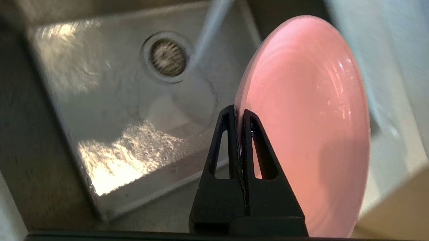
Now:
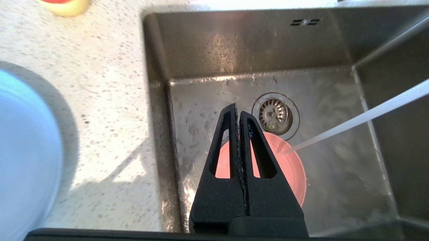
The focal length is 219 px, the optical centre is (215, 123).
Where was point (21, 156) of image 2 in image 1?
out of view
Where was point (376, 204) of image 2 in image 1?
hidden
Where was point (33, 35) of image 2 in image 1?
out of view
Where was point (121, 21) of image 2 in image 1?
out of view
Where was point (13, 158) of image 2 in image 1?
out of view
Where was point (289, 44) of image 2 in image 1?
out of view
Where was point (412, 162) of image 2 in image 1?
hidden
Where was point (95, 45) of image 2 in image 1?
out of view
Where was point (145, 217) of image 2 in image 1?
out of view
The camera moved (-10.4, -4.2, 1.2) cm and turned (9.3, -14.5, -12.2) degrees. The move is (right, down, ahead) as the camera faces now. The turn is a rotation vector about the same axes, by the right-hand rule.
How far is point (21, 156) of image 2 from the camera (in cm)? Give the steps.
Same point in image 1: out of view, so can't triangulate
Depth ≈ 21.6 cm
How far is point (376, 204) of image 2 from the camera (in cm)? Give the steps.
Same point in image 1: hidden, so can't triangulate
Depth ≈ 49.0 cm
